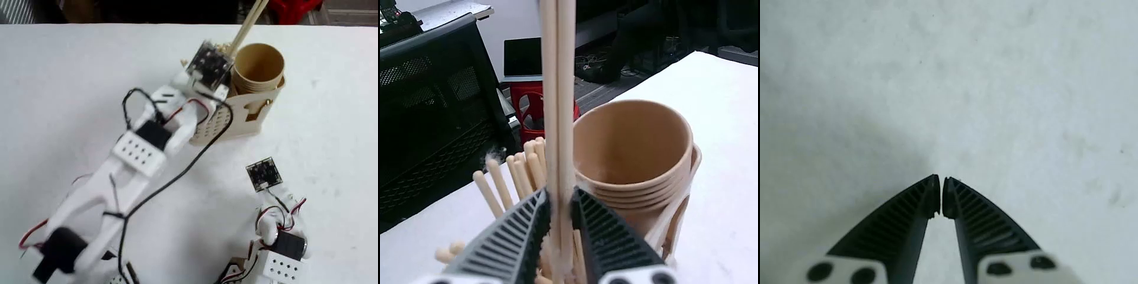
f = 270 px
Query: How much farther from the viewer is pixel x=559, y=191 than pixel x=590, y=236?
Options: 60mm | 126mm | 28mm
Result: 28mm
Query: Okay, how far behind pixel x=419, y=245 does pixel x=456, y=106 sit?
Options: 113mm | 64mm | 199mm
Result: 199mm
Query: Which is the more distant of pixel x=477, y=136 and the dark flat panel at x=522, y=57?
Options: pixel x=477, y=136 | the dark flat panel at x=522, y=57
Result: the dark flat panel at x=522, y=57
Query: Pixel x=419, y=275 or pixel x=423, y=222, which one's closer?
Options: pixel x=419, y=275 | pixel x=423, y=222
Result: pixel x=419, y=275
